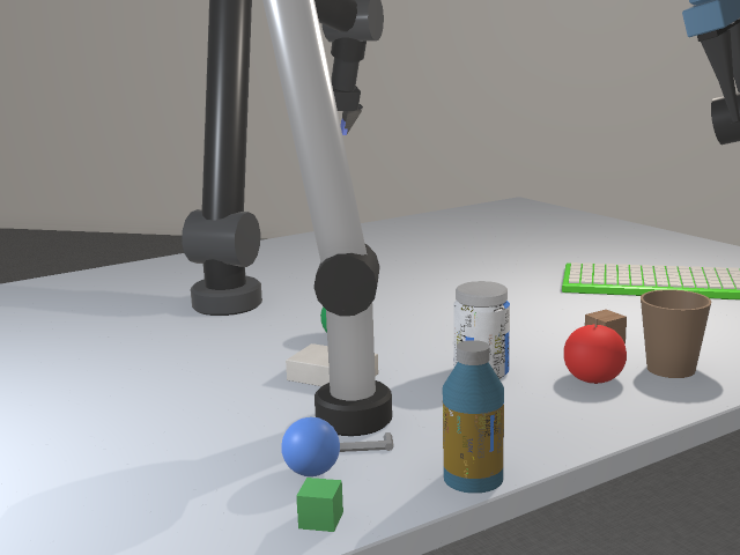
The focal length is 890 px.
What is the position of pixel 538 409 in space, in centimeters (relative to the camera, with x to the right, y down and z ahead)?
(18.7, 14.7, 99.6)

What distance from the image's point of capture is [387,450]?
91.5 cm

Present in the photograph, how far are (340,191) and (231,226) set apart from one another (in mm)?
465

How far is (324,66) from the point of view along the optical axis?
0.87 metres

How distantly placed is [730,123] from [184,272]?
3.315 ft

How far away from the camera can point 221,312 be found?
1.35 meters

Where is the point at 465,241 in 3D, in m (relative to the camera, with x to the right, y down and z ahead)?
(0.186, -0.071, 1.745)

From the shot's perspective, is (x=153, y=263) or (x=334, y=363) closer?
(x=334, y=363)

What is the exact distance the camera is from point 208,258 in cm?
135.1

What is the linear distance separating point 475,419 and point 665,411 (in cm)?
28.9

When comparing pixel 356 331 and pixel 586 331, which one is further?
pixel 586 331

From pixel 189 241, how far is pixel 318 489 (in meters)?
0.65

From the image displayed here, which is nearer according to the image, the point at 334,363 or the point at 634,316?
the point at 334,363

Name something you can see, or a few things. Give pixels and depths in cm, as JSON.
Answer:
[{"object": "jar", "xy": [483, 320], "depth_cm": 104.8}, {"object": "keyboard", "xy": [713, 282], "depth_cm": 137.2}, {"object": "cube", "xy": [319, 504], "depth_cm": 76.9}, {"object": "cup", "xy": [673, 331], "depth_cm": 104.4}]

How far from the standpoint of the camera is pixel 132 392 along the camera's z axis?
3.553 ft

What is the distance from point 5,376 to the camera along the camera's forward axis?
114.8 centimetres

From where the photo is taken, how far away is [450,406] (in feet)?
2.68

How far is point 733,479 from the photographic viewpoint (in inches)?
81.32
